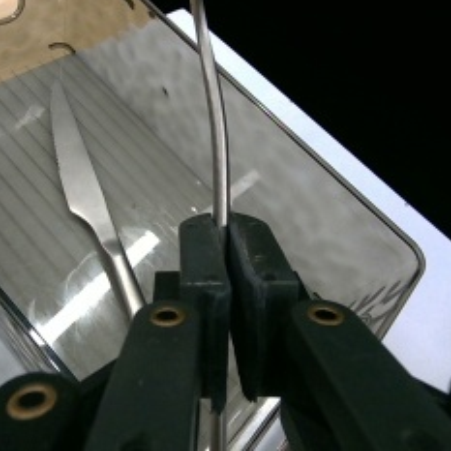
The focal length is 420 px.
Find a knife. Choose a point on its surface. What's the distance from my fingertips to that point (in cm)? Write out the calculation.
Where the fingertips would meet: pixel (221, 247), depth ≈ 11.4 cm
Knife: pixel (78, 179), depth ≈ 24.7 cm
Forward = object depth - fingertip depth = 24.7 - 11.4 = 13.3 cm
Right of the fingertips ≈ -7.3 cm
Down from the fingertips ≈ -3.1 cm
Distance = sqrt(forward^2 + right^2 + down^2) = sqrt(13.3^2 + (-7.3)^2 + (-3.1)^2) = 15.5 cm
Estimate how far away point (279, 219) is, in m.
0.25
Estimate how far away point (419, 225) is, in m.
0.32
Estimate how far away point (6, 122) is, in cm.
25.3
